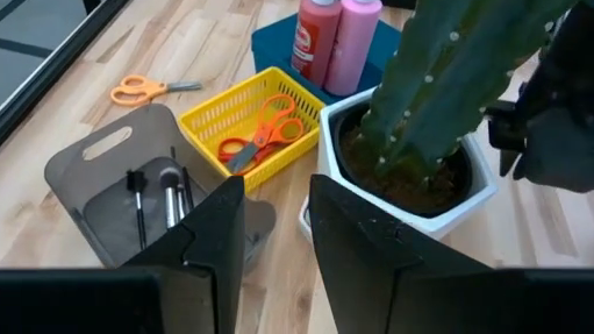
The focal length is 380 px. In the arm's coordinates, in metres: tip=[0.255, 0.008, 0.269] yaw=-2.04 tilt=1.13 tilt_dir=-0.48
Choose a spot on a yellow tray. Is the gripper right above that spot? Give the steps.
Yellow tray: pixel (230, 108)
Where the gripper would land: below the image
Offset right in the image ≈ -0.028 m
Offset up in the image ≈ 0.285 m
Image right, in the arm's axes = (cos(yaw), sin(yaw)) = (cos(-2.04), sin(-2.04)) = (-0.452, -0.892)
Image up, in the arm's axes = (-sin(yaw), cos(yaw)) = (0.892, -0.452)
Move = offset right × image right + offset up × image up = -0.028 × (-0.452, -0.892) + 0.285 × (0.892, -0.452) = (0.267, -0.104) m
Target = tip + move = (0.255, 0.008) + (0.267, -0.104) = (0.522, -0.096) m
Distance to move = √(0.267² + (-0.104)²) = 0.287 m
Lined up (within 0.02 m)? 0.287 ≥ 0.02, so no
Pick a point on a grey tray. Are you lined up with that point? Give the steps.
Grey tray: pixel (101, 157)
Where the gripper would land: below the image
Offset right in the image ≈ -0.161 m
Offset up in the image ≈ 0.194 m
Image right, in the arm's axes = (cos(yaw), sin(yaw)) = (cos(-2.04), sin(-2.04)) = (-0.452, -0.892)
Image up, in the arm's axes = (-sin(yaw), cos(yaw)) = (0.892, -0.452)
Move = offset right × image right + offset up × image up = -0.161 × (-0.452, -0.892) + 0.194 × (0.892, -0.452) = (0.246, 0.056) m
Target = tip + move = (0.255, 0.008) + (0.246, 0.056) = (0.501, 0.064) m
Distance to move = √(0.246² + 0.056²) = 0.252 m
Lined up (within 0.02 m)? 0.252 ≥ 0.02, so no
